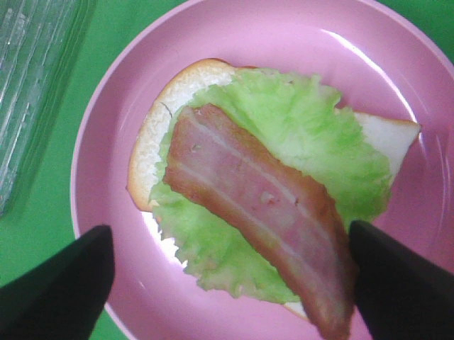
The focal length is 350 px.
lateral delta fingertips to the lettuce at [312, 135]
45 mm to the right
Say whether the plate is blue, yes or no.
No, it's pink.
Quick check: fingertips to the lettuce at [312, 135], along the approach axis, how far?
70 mm
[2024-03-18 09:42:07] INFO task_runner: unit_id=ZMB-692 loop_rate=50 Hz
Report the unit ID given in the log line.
The unit ID in the log line is ZMB-692.
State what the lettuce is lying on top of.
The lettuce is lying on a slice of bread.
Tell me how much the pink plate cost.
Can't tell from the photo.
